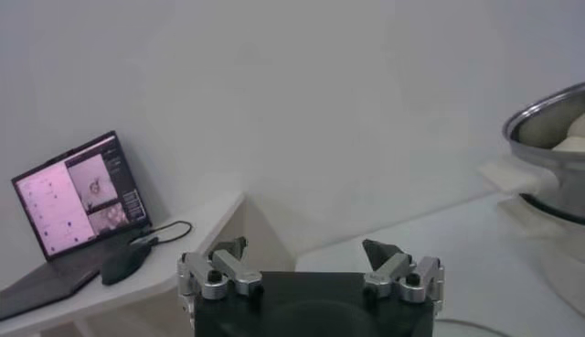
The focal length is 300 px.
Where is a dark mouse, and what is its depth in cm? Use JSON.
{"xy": [122, 264], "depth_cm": 49.0}
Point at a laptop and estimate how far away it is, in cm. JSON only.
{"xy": [78, 193], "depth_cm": 76.5}
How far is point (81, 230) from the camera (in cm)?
78.2
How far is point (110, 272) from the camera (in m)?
0.483
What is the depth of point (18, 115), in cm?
76.3
